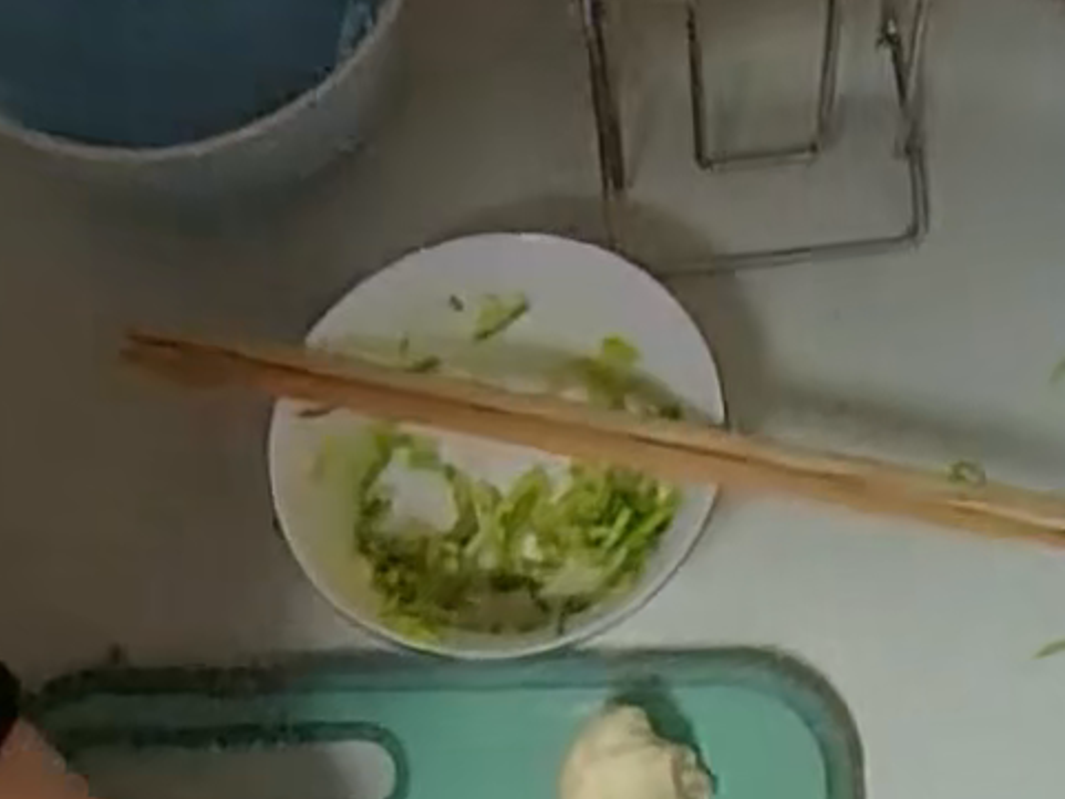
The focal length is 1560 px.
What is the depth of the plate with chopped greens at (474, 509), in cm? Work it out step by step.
Edges: (268, 418), (723, 416)
Actual size ≈ 13.2 cm
Size in the image = √((723 - 268)² + (418 - 416)²) = 455 px
Distance from the camera = focal length × actual size / size in the image = 1560 × 13.2 / 455 = 45.3 cm
